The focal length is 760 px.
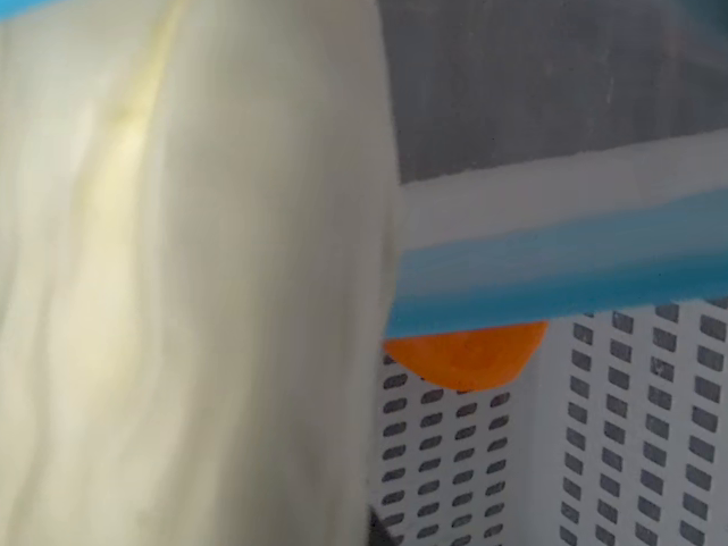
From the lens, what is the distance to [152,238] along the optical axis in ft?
0.20

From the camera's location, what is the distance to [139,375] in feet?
0.21

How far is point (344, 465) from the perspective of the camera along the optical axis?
2.96 inches

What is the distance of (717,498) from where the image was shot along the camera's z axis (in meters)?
0.32

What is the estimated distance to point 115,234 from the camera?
62 millimetres

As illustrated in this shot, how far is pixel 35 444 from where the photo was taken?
64 millimetres

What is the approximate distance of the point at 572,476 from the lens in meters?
0.35

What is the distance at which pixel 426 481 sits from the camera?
34.0 cm

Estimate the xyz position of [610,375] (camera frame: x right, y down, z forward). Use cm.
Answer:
(8.3, 3.0, 32.7)

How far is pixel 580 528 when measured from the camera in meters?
0.36
